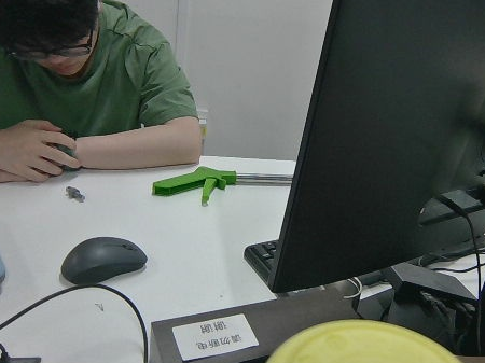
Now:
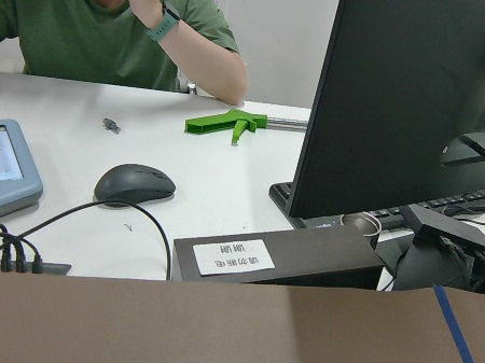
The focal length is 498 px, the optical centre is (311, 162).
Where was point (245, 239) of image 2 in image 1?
[225, 315]
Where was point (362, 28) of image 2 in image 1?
[339, 107]
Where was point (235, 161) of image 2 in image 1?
[206, 222]
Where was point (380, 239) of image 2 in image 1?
[361, 298]
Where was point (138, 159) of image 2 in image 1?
[105, 230]
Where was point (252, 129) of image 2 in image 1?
[222, 187]
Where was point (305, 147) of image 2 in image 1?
[286, 223]
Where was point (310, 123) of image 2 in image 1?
[291, 199]
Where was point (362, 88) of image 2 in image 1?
[341, 162]
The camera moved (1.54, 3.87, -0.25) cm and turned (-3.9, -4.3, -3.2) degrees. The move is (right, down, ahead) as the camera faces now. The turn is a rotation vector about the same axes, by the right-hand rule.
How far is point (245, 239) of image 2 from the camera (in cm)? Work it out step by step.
In image 1: (225, 315)
Lens distortion: small
Corrected for the turn = (225, 315) rotated by (3.9, 4.3, 3.2) degrees = (257, 273)
Shift in y = 273 − 239 = 34 px
Pixels from centre = 273 − 162 = 111 px
Depth = (focal length × move down − pixels from centre × move ahead) / shift = (498 × 3.87 − 111 × (-0.25)) / 34 = (1927.26 − (-27.75)) / 34 = 1955.01 / 34 = 57.5 cm
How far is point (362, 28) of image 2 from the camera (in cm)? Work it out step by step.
In image 1: (339, 107)
Lens distortion: small
Corrected for the turn = (339, 107) rotated by (3.9, 4.3, 3.2) degrees = (381, 75)
Shift in y = 75 − 28 = 47 px
Pixels from centre = 75 − 162 = -87 px
Depth = (focal length × move down − pixels from centre × move ahead) / shift = (498 × 3.87 − (-87) × (-0.25)) / 47 = (1927.26 − 21.75) / 47 = 1905.51 / 47 = 40.5 cm
